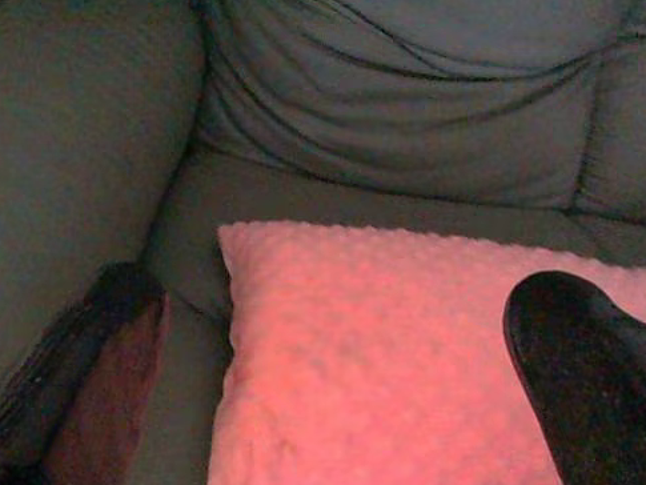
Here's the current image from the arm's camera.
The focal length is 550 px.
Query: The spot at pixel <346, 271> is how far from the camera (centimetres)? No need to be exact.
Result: 39 cm from the camera.
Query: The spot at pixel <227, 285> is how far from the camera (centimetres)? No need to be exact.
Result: 45 cm from the camera.
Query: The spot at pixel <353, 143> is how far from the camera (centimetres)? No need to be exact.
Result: 62 cm from the camera.
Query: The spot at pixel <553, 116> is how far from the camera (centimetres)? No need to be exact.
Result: 68 cm from the camera.
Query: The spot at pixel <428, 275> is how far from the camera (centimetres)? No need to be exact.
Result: 39 cm from the camera.
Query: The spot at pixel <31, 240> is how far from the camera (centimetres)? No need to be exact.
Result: 31 cm from the camera.
